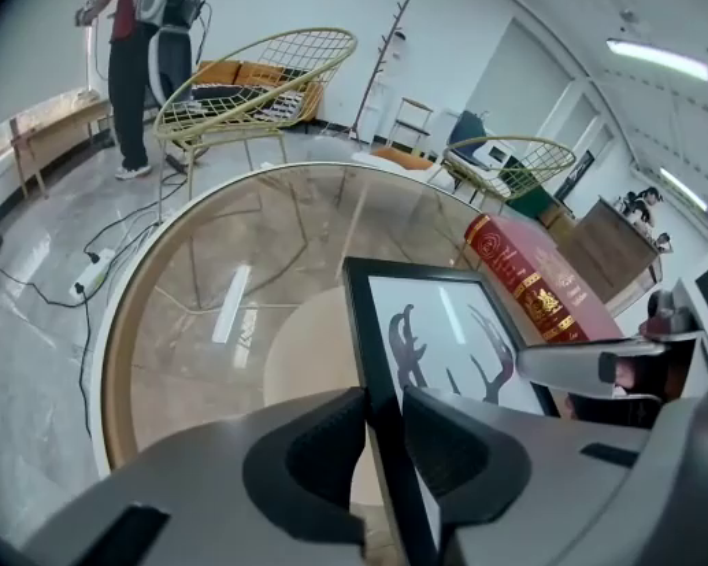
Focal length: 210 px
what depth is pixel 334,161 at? The distance from the camera to pixel 334,161 comes out to 38 inches.
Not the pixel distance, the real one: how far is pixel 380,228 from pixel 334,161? Measured point to point, pixel 380,228 and pixel 334,161 are 29 inches apart.
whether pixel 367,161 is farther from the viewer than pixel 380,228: yes
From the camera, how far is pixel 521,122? The depth of pixel 521,122 is 82 inches.
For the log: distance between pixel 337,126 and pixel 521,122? The distance of pixel 337,126 from pixel 521,122 is about 110 inches.
